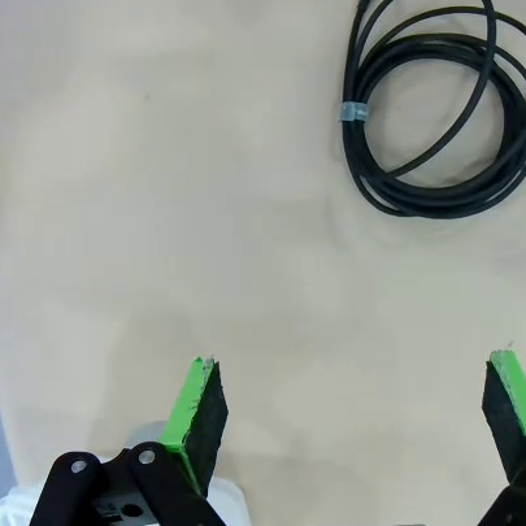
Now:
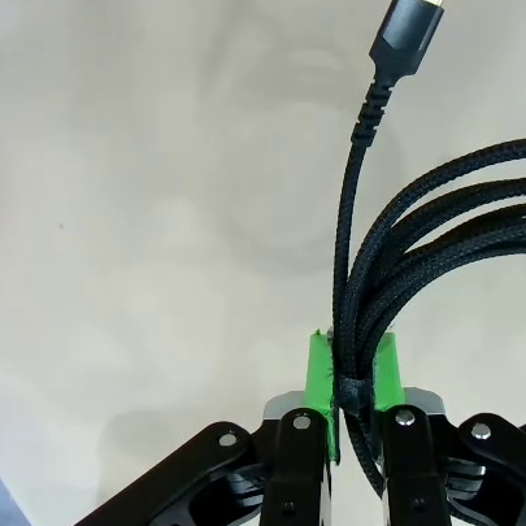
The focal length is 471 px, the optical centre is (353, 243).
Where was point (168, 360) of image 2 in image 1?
[215, 251]
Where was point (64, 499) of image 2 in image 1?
[56, 427]
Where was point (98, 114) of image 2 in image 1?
[209, 3]
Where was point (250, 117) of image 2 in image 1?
[342, 17]
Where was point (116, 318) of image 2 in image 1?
[174, 197]
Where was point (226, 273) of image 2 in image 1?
[295, 158]
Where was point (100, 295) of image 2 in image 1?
[165, 170]
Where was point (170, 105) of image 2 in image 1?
[275, 1]
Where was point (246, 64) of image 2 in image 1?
out of view
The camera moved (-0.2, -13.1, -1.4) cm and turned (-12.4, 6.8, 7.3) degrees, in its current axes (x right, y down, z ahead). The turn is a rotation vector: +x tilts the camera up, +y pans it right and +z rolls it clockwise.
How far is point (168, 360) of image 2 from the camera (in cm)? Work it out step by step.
Same point in image 1: (215, 251)
Lens distortion: too large to triangulate
Estimated depth: about 31.6 cm
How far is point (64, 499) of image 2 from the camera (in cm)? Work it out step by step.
Same point in image 1: (56, 427)
Lens distortion: too large to triangulate
Estimated depth: about 36.9 cm
